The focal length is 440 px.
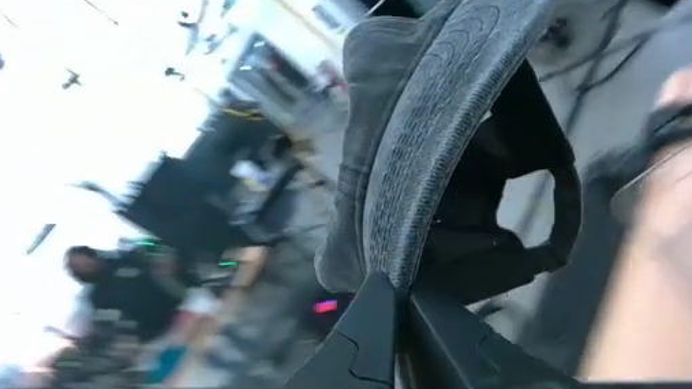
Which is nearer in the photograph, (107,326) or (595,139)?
(595,139)

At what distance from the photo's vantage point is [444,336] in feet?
0.23

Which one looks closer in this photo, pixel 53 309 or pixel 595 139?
pixel 595 139

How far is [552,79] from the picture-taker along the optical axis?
3095 millimetres

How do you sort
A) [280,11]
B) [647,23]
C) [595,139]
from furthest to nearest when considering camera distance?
[280,11] → [647,23] → [595,139]

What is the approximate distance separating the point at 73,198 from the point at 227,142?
41.04 inches

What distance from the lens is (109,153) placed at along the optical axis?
299.9cm

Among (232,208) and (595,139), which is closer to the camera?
(595,139)

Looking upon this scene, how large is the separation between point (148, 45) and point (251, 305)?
2029 millimetres

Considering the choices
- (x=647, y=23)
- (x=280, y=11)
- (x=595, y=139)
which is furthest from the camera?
(x=280, y=11)

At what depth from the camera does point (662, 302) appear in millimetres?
562

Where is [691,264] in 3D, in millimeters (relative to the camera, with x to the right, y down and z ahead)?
(453, 91, 565)

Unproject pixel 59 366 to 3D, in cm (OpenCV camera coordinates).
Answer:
(-172.7, 103.8, 262.3)

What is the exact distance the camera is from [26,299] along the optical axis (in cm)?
266.7

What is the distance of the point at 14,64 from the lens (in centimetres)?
287.8

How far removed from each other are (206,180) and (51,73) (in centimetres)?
124.4

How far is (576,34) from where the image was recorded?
103.08 inches

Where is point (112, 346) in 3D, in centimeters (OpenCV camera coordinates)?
(-144.0, 93.7, 269.6)

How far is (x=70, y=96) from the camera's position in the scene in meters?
2.99

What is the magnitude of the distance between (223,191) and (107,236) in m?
0.79

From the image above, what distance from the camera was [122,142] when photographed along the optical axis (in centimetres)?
304.0

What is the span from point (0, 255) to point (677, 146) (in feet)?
10.93

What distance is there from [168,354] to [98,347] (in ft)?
1.37
